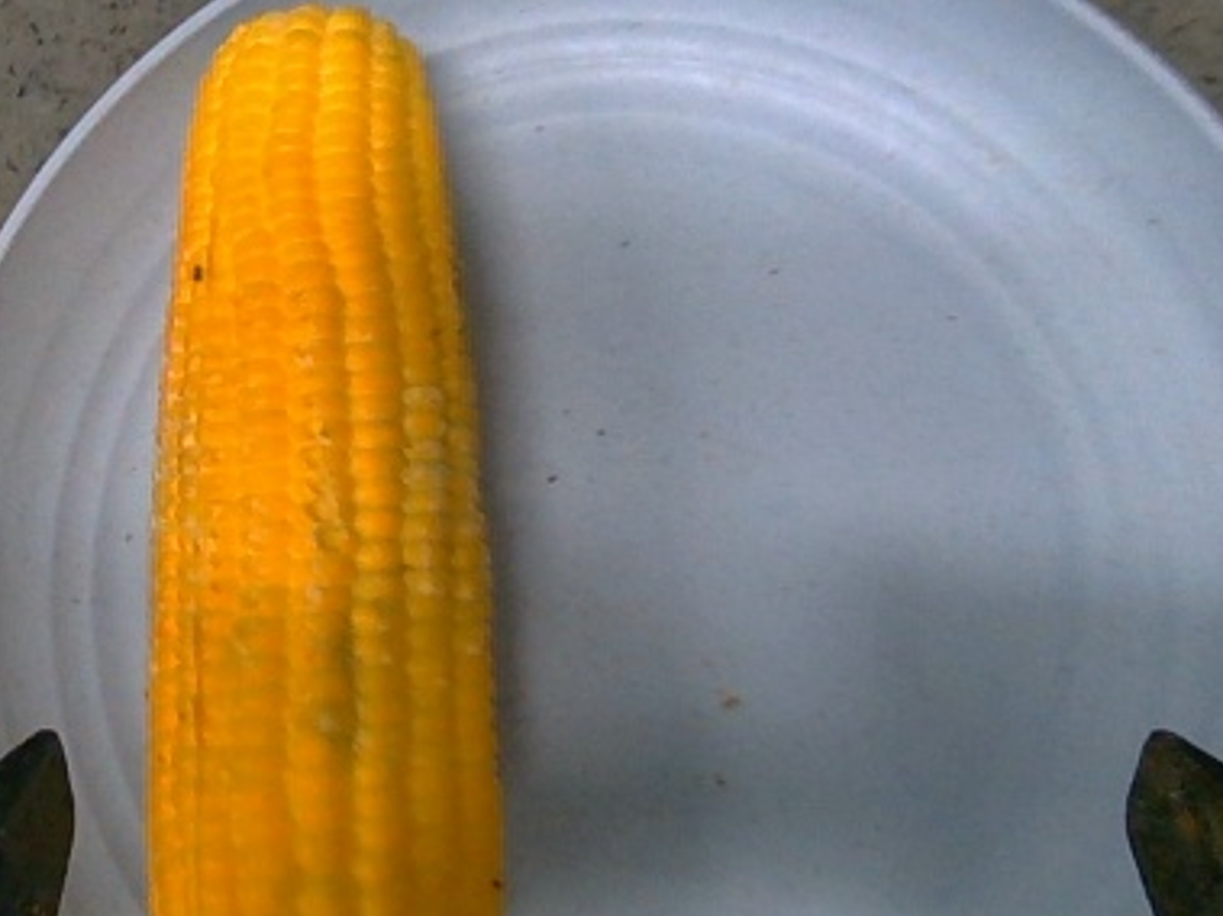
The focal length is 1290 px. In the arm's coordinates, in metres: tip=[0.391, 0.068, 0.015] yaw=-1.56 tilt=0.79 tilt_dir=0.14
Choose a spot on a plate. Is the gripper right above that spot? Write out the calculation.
Plate: at (937, 427)
Where the gripper would land: (600, 793)
Offset right in the picture ≈ 0.055 m
Offset up in the picture ≈ 0.057 m
Picture right, in the arm's axes = (cos(yaw), sin(yaw)) = (cos(-1.56), sin(-1.56)) = (0.011, -1.000)
Picture up, in the arm's axes = (-sin(yaw), cos(yaw)) = (1.000, 0.011)
Move = offset right * picture right + offset up * picture up = 0.055 * (0.011, -1.000) + 0.057 * (1.000, 0.011) = (0.058, -0.054) m
New position = tip + move = (0.391, 0.068) + (0.058, -0.054) = (0.449, 0.014) m
Length of the move = sqrt(0.058^2 + (-0.054)^2) = 0.079 m
Lined up (within 0.02 m)? 0.079 >= 0.02, so no
